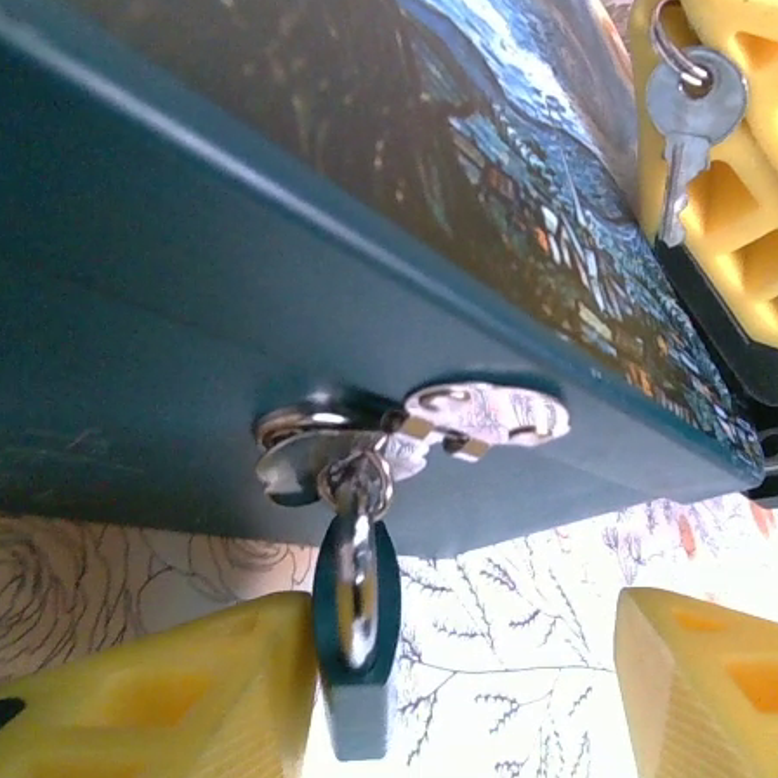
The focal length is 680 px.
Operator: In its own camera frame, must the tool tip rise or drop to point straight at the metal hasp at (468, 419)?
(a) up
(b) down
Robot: (a) up
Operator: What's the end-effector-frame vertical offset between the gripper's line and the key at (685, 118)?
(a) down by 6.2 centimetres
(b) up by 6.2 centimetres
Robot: (b) up by 6.2 centimetres
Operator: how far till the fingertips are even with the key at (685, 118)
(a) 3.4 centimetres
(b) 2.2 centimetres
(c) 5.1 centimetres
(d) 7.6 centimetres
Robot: (a) 3.4 centimetres
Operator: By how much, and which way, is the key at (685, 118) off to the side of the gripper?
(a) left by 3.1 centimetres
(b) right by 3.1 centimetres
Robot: (b) right by 3.1 centimetres
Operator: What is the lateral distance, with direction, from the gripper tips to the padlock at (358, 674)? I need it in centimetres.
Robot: left by 1.3 centimetres
